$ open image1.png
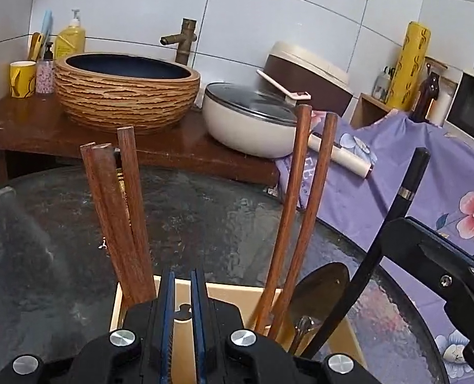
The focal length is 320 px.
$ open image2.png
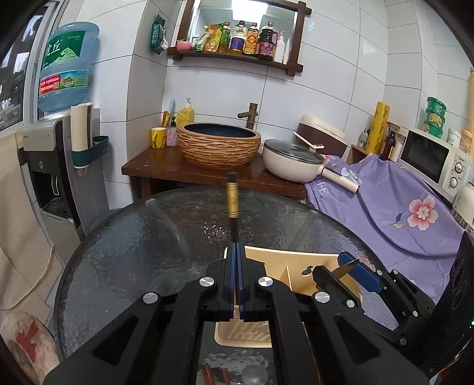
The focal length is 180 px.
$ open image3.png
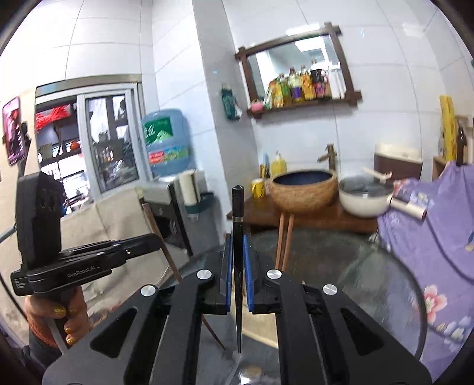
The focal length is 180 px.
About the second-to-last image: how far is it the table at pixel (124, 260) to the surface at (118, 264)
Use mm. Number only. 15
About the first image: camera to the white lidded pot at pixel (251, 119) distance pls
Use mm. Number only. 695
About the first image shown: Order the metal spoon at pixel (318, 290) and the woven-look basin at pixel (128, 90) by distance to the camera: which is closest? metal spoon
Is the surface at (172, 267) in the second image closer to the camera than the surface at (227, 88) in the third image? yes
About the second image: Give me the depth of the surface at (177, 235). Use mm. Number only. 395
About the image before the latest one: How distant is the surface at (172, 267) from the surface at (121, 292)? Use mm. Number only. 113
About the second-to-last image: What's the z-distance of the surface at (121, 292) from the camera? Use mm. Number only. 241
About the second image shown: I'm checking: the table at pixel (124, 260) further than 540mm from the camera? no
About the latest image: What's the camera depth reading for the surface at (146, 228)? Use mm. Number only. 1130
